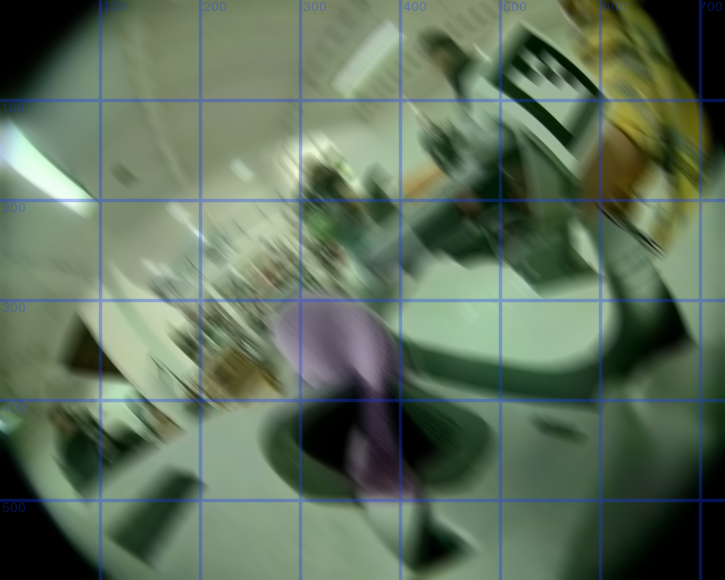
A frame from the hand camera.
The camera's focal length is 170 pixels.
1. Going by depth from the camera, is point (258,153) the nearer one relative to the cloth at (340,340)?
no
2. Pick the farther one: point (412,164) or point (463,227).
point (412,164)
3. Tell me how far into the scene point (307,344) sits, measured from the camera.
about 108 millimeters
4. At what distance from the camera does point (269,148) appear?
about 2037 millimeters
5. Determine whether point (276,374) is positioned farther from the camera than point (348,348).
yes
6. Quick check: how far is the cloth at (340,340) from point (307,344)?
about 23 millimeters
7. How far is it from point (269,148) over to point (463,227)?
about 3398 millimeters
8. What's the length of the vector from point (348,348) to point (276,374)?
about 2451 millimeters
